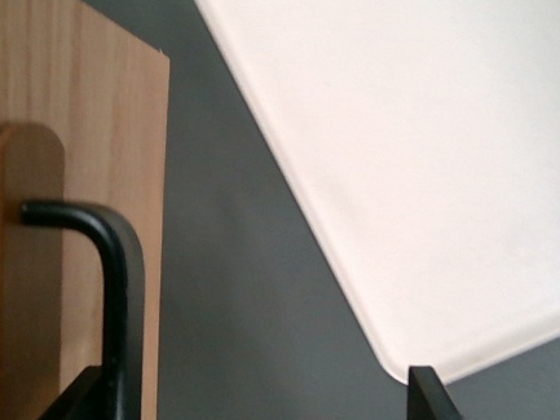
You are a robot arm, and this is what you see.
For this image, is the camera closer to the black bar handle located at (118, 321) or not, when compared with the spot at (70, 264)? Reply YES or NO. YES
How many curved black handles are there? One
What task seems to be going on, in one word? Unclear
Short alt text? Wooden panel, black handle and white board on grey
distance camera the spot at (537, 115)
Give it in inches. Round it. Around 14 inches
